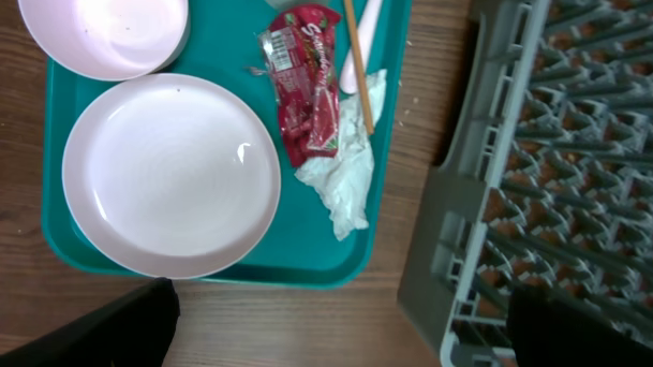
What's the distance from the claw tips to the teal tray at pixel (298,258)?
10.7 in

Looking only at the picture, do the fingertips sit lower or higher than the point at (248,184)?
lower

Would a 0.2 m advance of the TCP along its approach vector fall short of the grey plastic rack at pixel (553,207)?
yes

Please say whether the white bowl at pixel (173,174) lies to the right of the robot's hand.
no

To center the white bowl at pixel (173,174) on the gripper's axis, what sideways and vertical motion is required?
6.3 in left, 2.8 in down

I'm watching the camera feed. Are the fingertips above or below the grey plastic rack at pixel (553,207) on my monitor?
below

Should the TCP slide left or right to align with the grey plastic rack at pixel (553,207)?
right

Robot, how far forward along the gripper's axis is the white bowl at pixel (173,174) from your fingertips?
8.8 in

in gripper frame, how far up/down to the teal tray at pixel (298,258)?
6.4 in down

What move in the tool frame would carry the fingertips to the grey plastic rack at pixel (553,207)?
8.9 in right, 4.8 in down, 9.8 in forward

